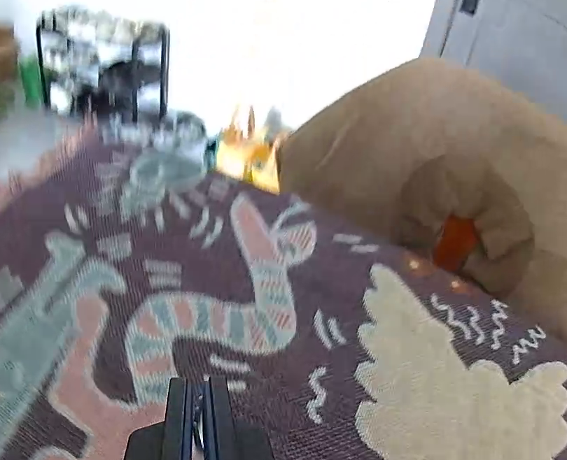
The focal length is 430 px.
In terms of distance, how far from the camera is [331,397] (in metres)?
0.312

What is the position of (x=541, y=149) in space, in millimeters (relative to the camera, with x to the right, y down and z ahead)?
(360, -119, 512)

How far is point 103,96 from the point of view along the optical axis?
1.803 meters

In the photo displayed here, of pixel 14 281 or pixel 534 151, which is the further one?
pixel 534 151

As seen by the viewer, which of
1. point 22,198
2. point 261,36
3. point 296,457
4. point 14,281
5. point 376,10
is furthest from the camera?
point 261,36

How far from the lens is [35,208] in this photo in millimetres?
387

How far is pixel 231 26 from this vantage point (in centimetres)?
161.1

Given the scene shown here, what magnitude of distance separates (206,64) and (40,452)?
1.767 metres

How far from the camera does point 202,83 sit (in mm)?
1825

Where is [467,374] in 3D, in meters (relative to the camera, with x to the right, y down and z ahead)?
(0.175, 0.124, 0.357)

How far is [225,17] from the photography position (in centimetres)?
159.6

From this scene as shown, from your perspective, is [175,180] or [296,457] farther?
[175,180]

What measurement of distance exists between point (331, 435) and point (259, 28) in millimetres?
1603

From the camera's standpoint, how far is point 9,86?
2.078 m

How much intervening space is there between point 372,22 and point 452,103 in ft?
3.379

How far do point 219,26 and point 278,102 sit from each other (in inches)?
15.82

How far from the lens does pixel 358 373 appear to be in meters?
0.333

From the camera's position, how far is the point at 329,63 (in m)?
1.567

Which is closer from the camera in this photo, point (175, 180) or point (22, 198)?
point (22, 198)

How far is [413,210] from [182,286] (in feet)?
1.214

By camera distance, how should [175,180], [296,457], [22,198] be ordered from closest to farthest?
1. [296,457]
2. [22,198]
3. [175,180]

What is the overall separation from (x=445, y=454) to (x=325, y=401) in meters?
0.111

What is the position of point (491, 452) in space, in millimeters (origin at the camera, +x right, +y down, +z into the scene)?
(187, 177, 301)
